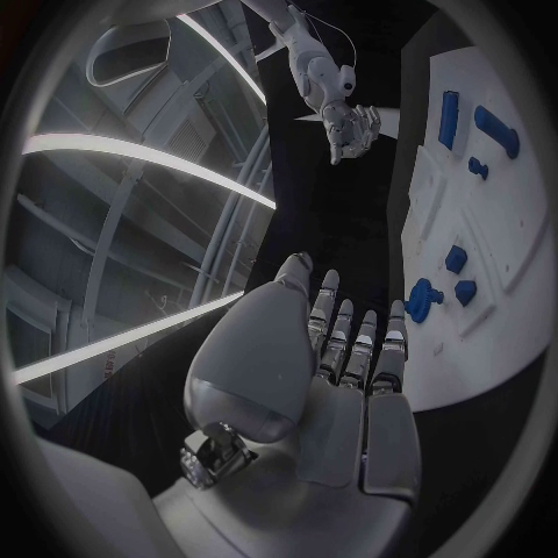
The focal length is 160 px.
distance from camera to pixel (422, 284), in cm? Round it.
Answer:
Roughly 16 cm.
